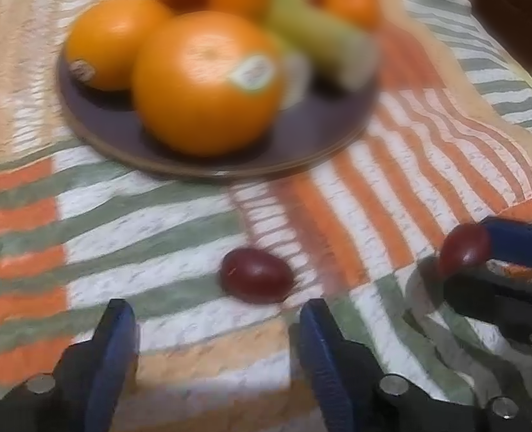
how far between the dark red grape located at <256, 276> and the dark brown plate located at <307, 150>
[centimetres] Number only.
7.5
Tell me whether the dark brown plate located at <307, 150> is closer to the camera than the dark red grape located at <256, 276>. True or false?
false
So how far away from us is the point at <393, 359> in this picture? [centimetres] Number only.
14.1
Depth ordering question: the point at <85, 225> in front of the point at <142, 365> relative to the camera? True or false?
false
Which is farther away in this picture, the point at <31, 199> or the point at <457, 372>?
point at <31, 199>
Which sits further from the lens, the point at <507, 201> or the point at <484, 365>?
point at <507, 201>
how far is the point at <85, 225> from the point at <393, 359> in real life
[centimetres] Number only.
13.8
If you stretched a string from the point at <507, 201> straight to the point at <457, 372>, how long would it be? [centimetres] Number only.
10.3
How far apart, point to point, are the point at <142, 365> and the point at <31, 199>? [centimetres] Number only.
9.5
